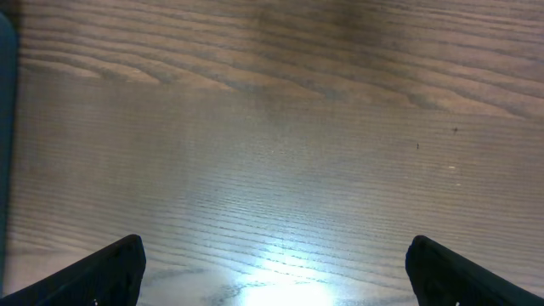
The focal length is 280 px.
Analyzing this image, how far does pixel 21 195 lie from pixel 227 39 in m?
0.267

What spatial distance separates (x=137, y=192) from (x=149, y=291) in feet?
0.340

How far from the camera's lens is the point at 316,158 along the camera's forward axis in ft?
0.876

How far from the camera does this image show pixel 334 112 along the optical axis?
0.867ft

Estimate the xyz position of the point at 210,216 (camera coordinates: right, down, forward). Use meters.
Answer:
(-0.064, 0.062, 0.275)

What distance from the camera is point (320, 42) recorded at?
0.859 feet

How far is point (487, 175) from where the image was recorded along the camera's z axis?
260 mm

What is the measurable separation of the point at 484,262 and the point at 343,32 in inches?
10.20

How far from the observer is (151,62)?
0.888ft

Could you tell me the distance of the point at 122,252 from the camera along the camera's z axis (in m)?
0.083

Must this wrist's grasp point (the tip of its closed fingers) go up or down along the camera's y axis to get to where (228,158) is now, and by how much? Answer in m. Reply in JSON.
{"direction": "up", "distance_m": 0.029}

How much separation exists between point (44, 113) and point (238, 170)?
0.680ft

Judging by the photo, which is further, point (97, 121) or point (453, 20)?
point (97, 121)

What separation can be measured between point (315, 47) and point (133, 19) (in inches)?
7.14

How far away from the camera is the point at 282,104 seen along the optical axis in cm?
26.6

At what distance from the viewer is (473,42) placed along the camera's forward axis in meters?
0.255

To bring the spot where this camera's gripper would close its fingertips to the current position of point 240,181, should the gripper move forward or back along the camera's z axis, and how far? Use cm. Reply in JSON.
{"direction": "forward", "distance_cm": 17.7}

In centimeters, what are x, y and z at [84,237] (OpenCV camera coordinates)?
(-19.6, 8.7, 28.2)

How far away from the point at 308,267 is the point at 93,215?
0.224 m

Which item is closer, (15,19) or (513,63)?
(513,63)

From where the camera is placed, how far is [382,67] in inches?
10.24

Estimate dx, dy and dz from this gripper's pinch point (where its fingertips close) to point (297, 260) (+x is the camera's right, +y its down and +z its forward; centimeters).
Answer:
(2.4, 7.2, 17.8)

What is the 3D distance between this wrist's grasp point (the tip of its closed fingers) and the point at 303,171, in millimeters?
176

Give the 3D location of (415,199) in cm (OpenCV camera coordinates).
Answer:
(13.5, 4.4, 26.4)
